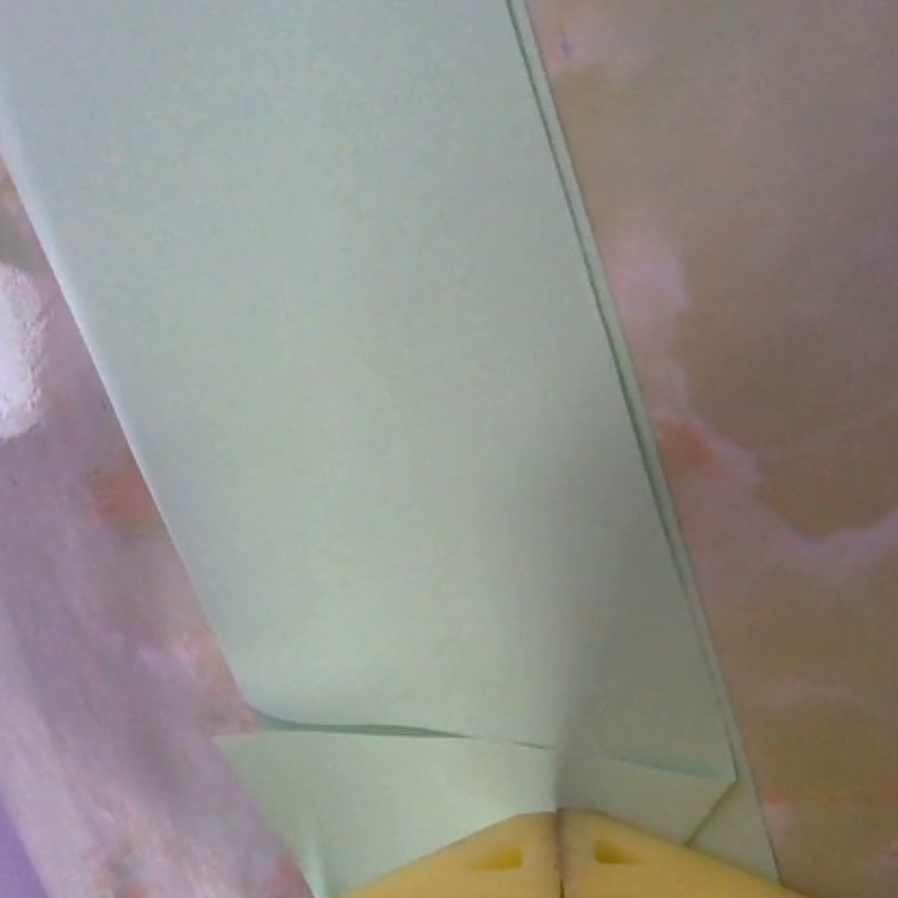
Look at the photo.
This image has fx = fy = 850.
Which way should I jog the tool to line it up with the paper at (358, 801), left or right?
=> left
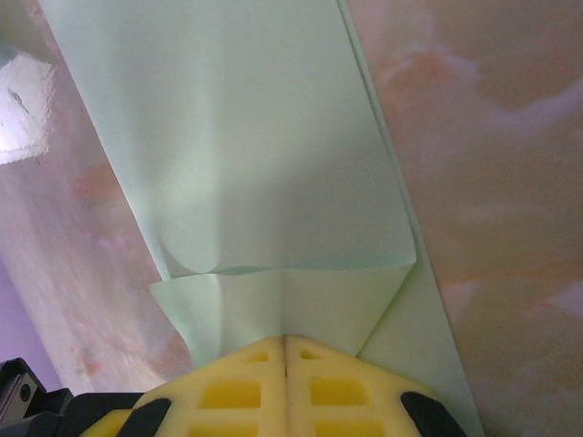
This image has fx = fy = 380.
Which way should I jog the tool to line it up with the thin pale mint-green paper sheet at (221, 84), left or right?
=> left
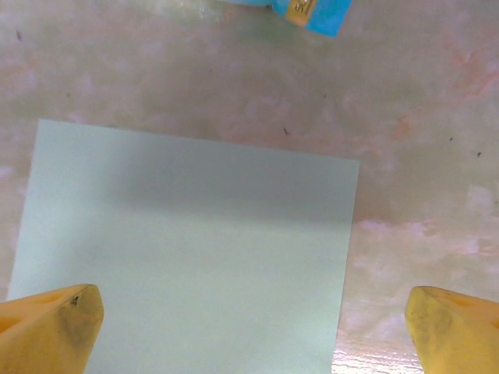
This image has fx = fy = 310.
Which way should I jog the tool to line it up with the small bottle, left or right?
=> right
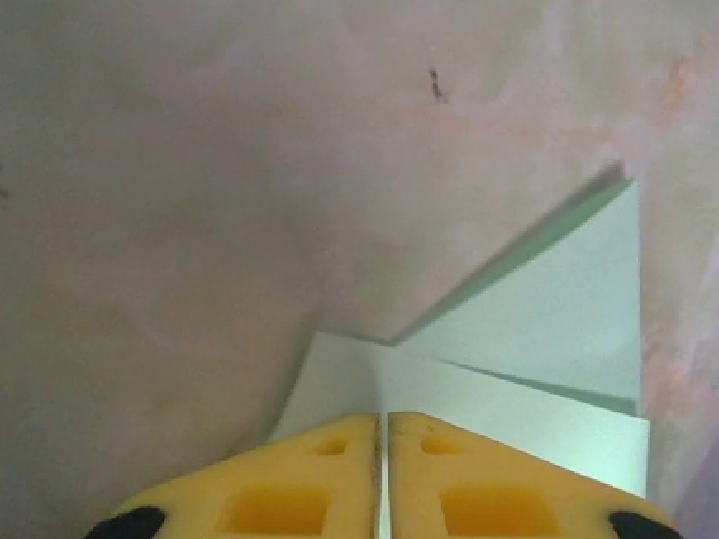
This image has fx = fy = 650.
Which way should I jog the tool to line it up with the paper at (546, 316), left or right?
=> right
